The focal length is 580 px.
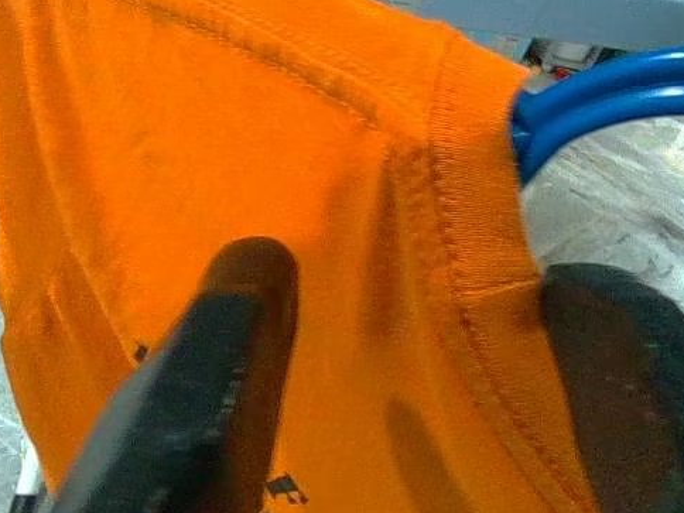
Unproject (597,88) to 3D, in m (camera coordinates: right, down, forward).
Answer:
(0.040, -0.027, 0.087)

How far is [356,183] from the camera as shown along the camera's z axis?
4.01 inches

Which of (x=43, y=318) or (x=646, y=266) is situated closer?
(x=43, y=318)

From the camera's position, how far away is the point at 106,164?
171mm

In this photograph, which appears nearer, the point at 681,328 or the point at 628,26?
the point at 681,328

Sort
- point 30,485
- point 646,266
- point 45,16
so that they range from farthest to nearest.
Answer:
point 646,266
point 30,485
point 45,16

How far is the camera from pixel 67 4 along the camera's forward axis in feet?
0.51

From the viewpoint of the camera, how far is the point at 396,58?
9.3 centimetres

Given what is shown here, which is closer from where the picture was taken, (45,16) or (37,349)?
(45,16)

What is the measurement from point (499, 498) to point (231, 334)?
0.07 metres

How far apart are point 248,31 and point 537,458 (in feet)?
0.31

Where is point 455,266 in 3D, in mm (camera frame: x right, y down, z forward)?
(19, 2, 93)

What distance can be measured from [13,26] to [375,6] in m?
0.14

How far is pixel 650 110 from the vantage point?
8.6cm

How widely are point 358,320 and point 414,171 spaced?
3.6 cm

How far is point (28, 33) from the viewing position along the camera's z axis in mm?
171

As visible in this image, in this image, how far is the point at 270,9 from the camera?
0.353 ft

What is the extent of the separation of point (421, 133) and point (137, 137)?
0.309 feet

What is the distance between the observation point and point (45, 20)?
0.16 meters

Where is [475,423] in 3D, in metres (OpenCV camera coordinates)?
(0.024, 0.030, 0.101)

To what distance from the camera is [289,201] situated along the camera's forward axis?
118 millimetres

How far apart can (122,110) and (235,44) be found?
55mm

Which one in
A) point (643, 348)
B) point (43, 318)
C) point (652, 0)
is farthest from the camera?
point (652, 0)
